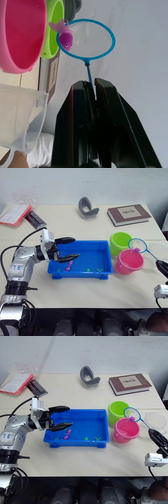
Operator: Find how much deeper point x=100, y=40 is than point x=6, y=62 in this image. Measure in mm. No need to be exact. Reply in plain English.
Robot: Taking point x=6, y=62 as the reference, point x=100, y=40 is farther away by 57 mm.
Operator: Guess how far the magenta fish at x=65, y=39 is from the lens. Measure in mm. No need to be exact. Reply in plain English.
Robot: Looking through the camera, the magenta fish at x=65, y=39 is about 175 mm away.
Operator: the camera and point x=36, y=152 less than 400 mm apart? (yes/no)
Robot: no
